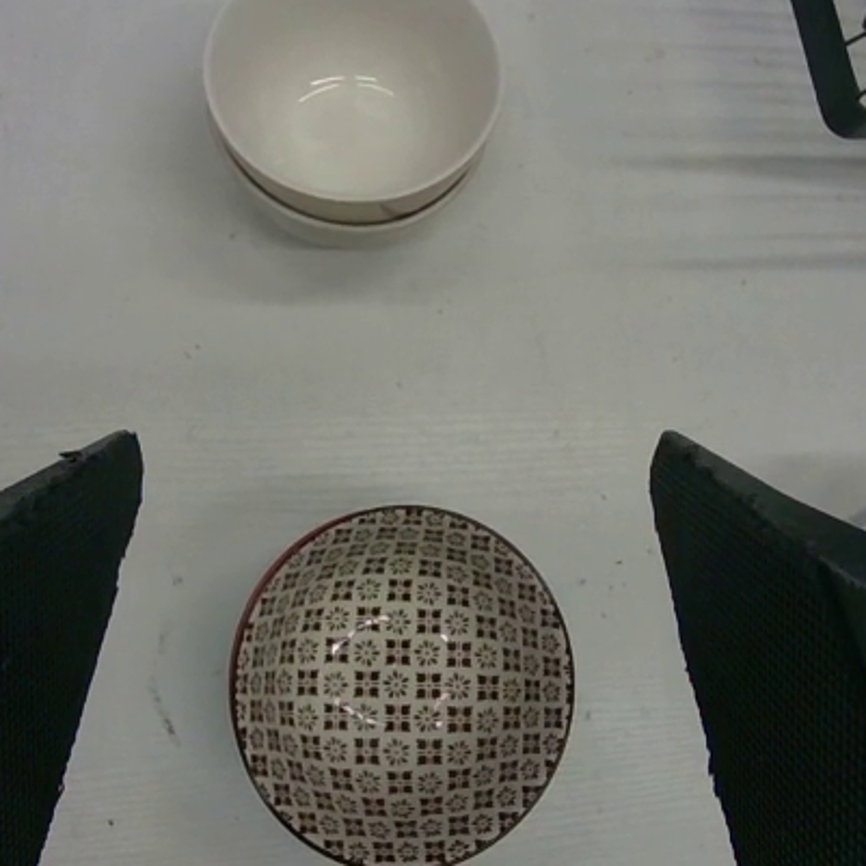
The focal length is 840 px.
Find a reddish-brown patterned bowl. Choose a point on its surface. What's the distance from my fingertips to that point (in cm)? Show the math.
Where the fingertips would meet: at (386, 493), depth ≈ 14.8 cm
Reddish-brown patterned bowl: at (402, 655), depth ≈ 33.1 cm
Ahead = object depth - fingertip depth = 33.1 - 14.8 = 18.3 cm
Right of the fingertips ≈ -0.4 cm
Down from the fingertips ≈ 9.4 cm
Total distance = √(ahead² + right² + down²) = √(18.3² + (-0.4)² + 9.4²) = 20.6 cm
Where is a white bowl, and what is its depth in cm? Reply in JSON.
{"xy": [348, 61], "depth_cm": 38.5}
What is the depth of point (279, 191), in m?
0.32
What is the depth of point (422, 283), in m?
0.40
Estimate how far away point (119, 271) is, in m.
0.37
